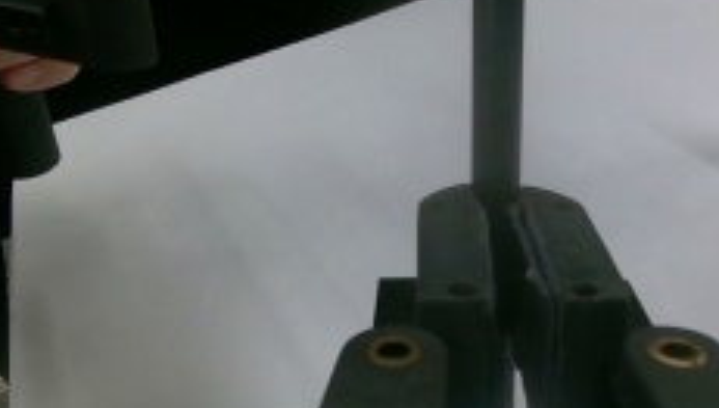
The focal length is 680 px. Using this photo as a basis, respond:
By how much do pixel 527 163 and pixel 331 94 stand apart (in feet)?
0.49

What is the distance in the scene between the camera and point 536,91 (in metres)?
0.37

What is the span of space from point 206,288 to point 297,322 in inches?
2.06

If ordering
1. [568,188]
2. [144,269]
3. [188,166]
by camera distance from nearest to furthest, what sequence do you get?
1. [568,188]
2. [144,269]
3. [188,166]

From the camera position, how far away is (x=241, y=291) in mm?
297

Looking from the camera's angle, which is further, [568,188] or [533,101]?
[533,101]

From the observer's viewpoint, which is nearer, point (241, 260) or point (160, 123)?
point (241, 260)

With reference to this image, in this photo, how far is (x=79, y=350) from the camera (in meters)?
0.29

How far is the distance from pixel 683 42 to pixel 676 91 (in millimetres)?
59

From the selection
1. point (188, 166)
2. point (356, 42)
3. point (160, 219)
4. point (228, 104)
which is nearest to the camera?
point (160, 219)

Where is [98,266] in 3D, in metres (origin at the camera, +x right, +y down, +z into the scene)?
(-0.123, 0.030, 0.336)

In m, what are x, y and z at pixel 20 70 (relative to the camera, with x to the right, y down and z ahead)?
(-0.113, -0.045, 0.240)

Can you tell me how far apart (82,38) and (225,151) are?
0.797ft

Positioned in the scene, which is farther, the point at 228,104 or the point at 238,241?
the point at 228,104

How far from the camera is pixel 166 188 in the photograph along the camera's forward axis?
37.9 cm

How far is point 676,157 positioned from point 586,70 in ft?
0.33

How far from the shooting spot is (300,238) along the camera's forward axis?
0.32 metres

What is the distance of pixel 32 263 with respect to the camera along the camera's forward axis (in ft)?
1.15

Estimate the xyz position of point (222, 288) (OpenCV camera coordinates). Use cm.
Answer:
(-5.8, 3.6, 30.1)

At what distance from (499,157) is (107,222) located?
31.7 centimetres

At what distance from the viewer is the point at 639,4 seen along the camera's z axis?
432 millimetres

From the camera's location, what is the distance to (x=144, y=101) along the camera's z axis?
1.579 feet

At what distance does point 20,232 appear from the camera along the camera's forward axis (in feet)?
1.25
